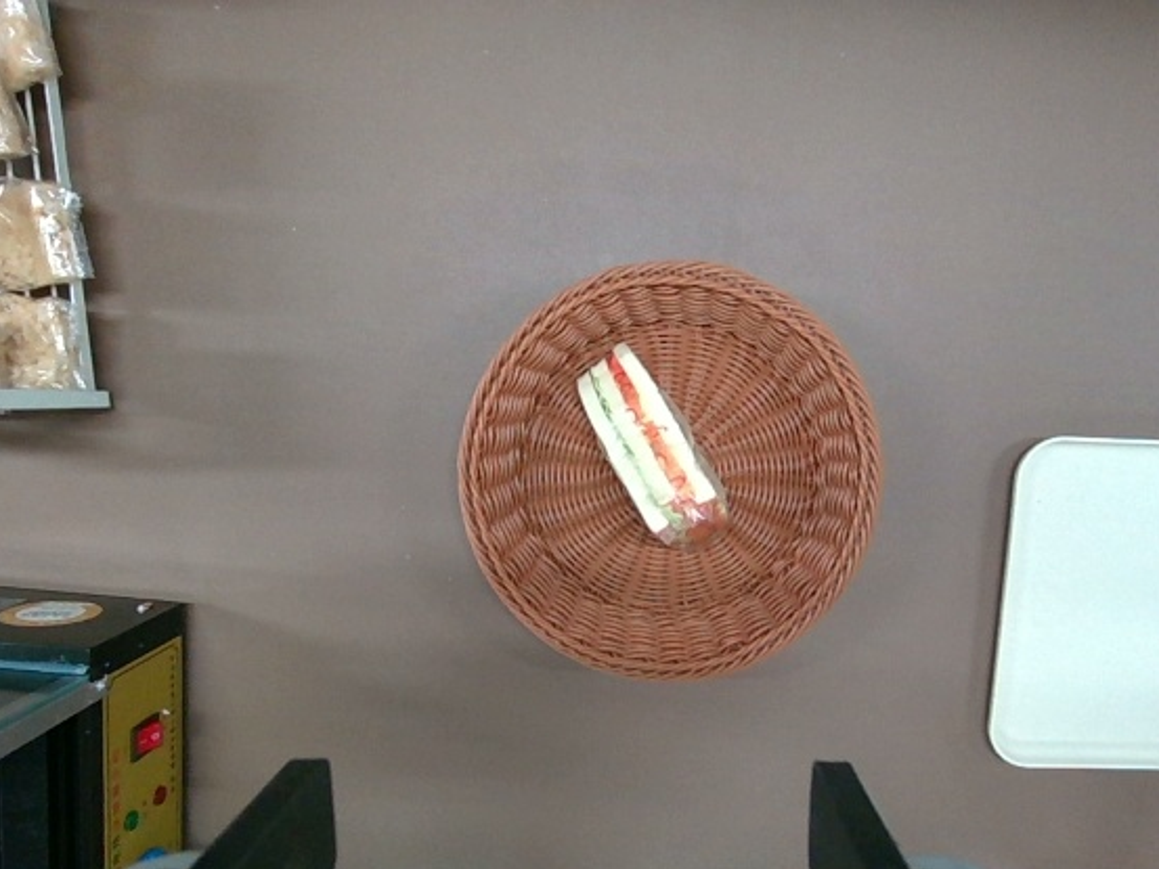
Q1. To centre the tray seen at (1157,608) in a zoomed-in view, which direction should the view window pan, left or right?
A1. Right

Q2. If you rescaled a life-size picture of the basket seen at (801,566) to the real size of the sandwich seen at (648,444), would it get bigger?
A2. No

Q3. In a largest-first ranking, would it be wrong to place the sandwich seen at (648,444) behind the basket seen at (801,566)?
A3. No

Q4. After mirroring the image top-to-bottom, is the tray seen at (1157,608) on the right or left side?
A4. Right

